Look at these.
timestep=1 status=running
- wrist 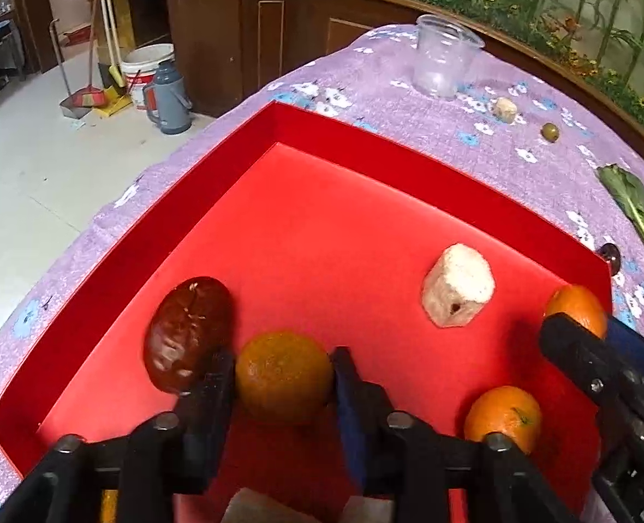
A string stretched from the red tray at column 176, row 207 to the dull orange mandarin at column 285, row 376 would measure 0.100 m.
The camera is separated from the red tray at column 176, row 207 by 0.150 m.
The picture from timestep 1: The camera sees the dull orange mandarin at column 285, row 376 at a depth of 0.099 m.
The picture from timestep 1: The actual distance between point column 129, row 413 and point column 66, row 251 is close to 0.106 m.
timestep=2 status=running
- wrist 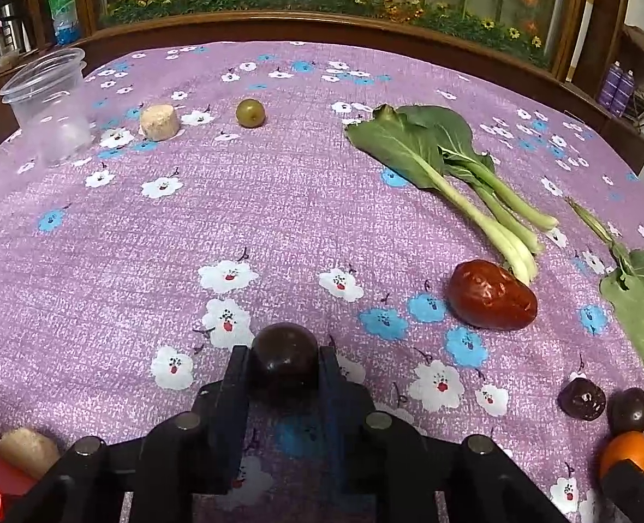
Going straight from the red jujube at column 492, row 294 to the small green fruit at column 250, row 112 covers 0.214 m.
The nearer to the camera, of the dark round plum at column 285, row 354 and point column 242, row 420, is point column 242, row 420.
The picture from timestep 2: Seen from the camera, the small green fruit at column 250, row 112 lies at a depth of 0.241 m.
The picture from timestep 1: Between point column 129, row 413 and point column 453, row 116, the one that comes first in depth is point column 129, row 413.
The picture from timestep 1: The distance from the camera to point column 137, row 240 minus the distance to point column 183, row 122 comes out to -1.306 m.
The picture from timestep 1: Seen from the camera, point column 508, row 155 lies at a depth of 0.287 m.
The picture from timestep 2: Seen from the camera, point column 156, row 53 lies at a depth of 0.396 m.
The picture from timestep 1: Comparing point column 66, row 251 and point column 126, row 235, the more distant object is point column 66, row 251.
